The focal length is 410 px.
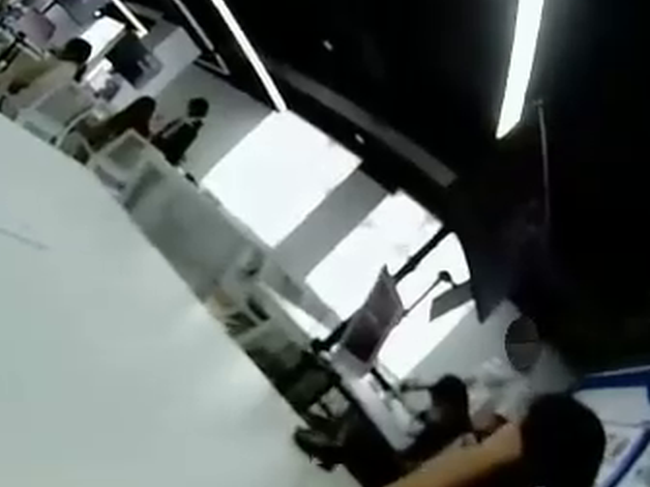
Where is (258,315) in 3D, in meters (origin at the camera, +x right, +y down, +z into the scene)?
(-0.362, 0.394, 2.187)

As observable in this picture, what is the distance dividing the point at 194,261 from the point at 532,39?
1732mm

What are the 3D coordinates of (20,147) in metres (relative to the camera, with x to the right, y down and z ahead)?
(-0.591, -0.223, 0.641)

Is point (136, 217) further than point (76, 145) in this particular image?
No

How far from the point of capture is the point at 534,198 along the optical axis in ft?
3.242

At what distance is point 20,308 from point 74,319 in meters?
0.077

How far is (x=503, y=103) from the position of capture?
2.055 meters

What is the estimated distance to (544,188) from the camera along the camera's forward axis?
99.8 centimetres

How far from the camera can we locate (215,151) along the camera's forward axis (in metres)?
5.230

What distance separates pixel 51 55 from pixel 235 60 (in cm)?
349.2

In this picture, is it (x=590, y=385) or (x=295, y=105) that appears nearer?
(x=590, y=385)

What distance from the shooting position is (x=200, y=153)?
5.247 metres

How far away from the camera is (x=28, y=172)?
1.894 feet

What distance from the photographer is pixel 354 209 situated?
15.671ft

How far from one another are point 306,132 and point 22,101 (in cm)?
365.9

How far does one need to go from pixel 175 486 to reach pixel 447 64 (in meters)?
3.242

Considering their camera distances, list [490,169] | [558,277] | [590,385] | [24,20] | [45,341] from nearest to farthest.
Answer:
[45,341], [490,169], [24,20], [590,385], [558,277]

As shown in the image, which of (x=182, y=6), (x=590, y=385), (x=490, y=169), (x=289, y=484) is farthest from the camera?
(x=182, y=6)

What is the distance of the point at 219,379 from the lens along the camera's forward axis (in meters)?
0.573

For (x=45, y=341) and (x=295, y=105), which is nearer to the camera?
(x=45, y=341)

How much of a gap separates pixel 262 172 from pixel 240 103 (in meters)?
1.216

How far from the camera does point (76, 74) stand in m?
2.127

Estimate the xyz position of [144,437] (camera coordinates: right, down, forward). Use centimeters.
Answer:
(-16.0, 17.1, 30.9)
